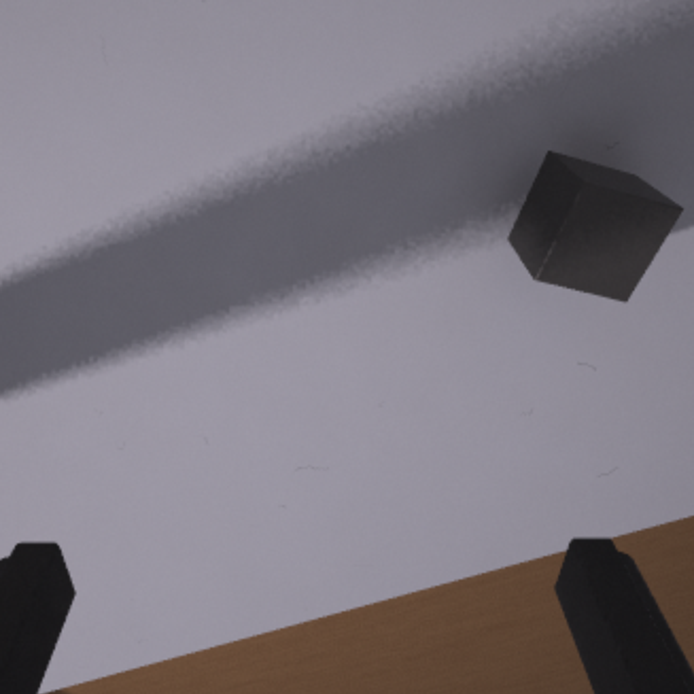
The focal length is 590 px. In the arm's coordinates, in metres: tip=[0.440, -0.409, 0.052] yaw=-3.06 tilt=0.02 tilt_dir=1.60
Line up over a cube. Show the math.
Cube: pixel (591, 228)
Where the gripper would land: (317, 224)
Error right in the picture ≈ 0.085 m
Error up in the picture ≈ 0.013 m
Picture right, in the arm's axes = (cos(yaw), sin(yaw)) = (cos(-3.06), sin(-3.06)) = (-0.997, -0.082)
Picture up, in the arm's axes = (-sin(yaw), cos(yaw)) = (0.082, -0.997)
Move = error right · picture right + error up · picture up = 0.085 · (-0.997, -0.082) + 0.013 · (0.082, -0.997) = (-0.084, -0.020) m
Goal = tip + move = (0.440, -0.409) + (-0.084, -0.020) = (0.356, -0.429) m
Distance to move = √((-0.084)² + (-0.020)²) = 0.086 m
Lined up before moving (within 0.02 m)? 0.086 ≥ 0.02, so no
